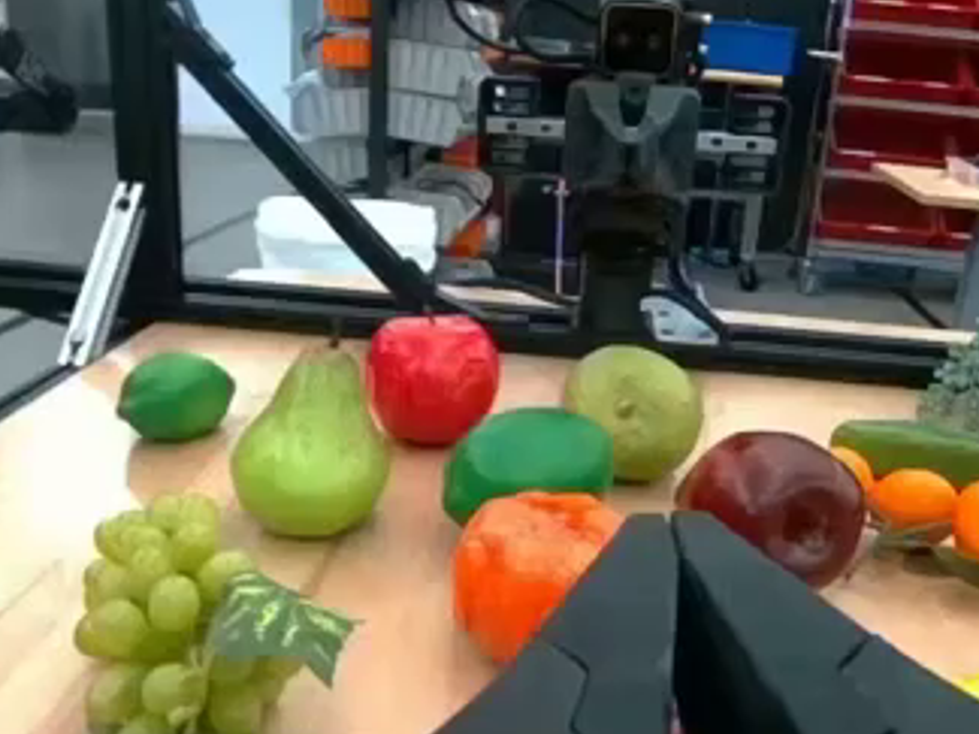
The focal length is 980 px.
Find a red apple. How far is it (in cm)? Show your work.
Pixel: (433, 351)
Edges: (432, 318), (432, 445)
Size in pixels = 445 − 318 = 127 px
Actual size ≈ 7.3 cm
Distance = focal length × actual size / size in pixels = 980 × 7.3 / 127 = 56.3 cm
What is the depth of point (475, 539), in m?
0.375
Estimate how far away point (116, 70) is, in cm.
69.6
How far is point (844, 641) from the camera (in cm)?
7.2
